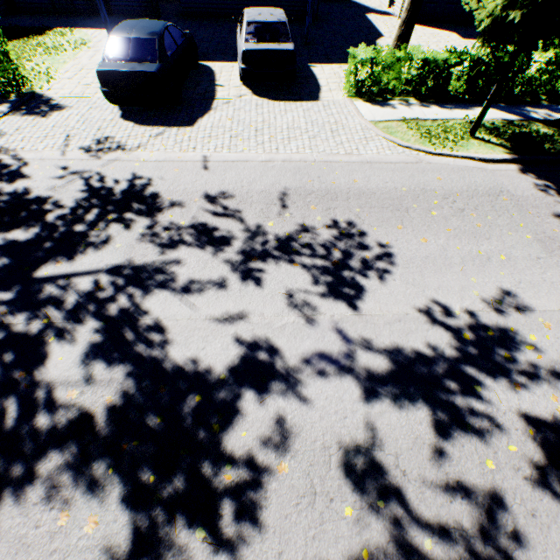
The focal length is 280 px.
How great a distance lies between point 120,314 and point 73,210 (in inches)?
116

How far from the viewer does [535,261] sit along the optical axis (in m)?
5.31

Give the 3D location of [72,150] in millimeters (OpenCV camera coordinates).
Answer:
(-5219, -3263, 7031)

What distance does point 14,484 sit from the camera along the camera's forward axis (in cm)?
313

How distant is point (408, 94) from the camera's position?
9578 millimetres

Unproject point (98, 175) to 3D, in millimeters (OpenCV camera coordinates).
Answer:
(-4187, -2411, 6457)

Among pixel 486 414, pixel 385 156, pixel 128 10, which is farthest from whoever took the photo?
pixel 128 10

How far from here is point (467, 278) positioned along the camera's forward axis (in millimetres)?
5004

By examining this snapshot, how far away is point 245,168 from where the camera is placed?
6781mm

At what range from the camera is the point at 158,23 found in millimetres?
8164

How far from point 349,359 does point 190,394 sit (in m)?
2.27

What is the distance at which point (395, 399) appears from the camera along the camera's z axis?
3.77 meters

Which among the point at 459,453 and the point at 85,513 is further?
the point at 459,453

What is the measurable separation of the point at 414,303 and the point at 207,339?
134 inches

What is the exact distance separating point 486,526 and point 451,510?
35 centimetres

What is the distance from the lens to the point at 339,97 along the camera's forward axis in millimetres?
9391

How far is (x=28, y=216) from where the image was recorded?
561cm

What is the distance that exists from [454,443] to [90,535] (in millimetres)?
4229

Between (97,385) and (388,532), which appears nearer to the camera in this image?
(388,532)

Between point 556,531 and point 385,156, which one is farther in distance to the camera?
point 385,156

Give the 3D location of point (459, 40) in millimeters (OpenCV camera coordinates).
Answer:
(8740, -11632, 13609)

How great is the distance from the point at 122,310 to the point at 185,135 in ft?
17.5

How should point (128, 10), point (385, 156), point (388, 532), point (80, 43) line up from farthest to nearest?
point (128, 10) → point (80, 43) → point (385, 156) → point (388, 532)
